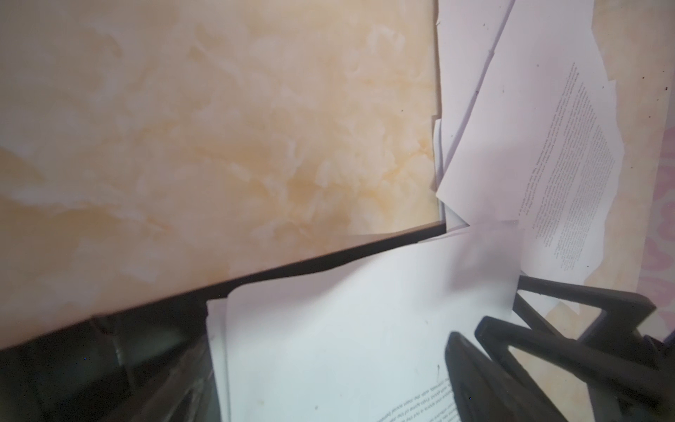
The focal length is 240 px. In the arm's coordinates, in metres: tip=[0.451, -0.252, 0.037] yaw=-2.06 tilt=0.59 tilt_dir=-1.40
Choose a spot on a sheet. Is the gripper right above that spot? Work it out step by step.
Sheet: pixel (336, 340)
Going straight down, the gripper lands at: (308, 322)
Offset right in the image ≈ 0.016 m
Offset up in the image ≈ -0.014 m
Image right, in the arm's axes = (cos(yaw), sin(yaw)) = (cos(-2.06), sin(-2.06)) = (-0.470, -0.883)
Image up, in the arm's axes = (-sin(yaw), cos(yaw)) = (0.883, -0.470)
Move = offset right × image right + offset up × image up = 0.016 × (-0.470, -0.883) + (-0.014) × (0.883, -0.470) = (-0.020, -0.008) m
Goal = tip + move = (0.451, -0.252) + (-0.020, -0.008) = (0.431, -0.260) m
Length of the move = √((-0.020)² + (-0.008)²) = 0.022 m
Lined up (within 0.02 m)? 0.022 ≥ 0.02, so no
